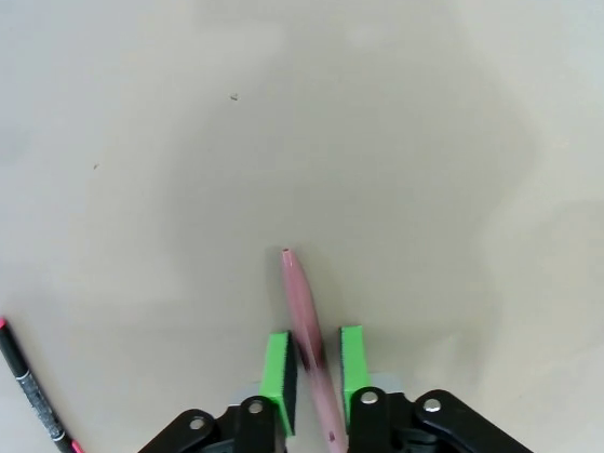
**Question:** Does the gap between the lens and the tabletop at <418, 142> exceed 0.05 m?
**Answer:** yes

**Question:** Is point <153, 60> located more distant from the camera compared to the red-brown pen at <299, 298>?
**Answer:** no

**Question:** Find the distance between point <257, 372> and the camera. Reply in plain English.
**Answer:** It's roughly 0.164 m from the lens.

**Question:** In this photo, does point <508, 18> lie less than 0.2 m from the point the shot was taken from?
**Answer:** yes

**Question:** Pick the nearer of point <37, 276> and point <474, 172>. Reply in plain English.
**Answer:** Point <474, 172> is closest.

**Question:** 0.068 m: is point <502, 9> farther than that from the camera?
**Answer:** yes

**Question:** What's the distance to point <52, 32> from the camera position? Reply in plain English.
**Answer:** Around 0.110 m.

